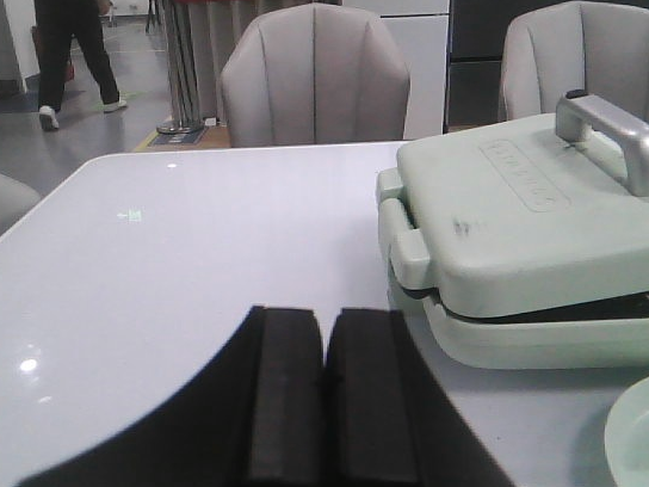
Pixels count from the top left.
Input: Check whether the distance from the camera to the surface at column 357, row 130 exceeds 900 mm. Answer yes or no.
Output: Yes
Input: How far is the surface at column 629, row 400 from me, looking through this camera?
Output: Around 350 mm
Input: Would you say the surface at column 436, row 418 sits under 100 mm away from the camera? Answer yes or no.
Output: Yes
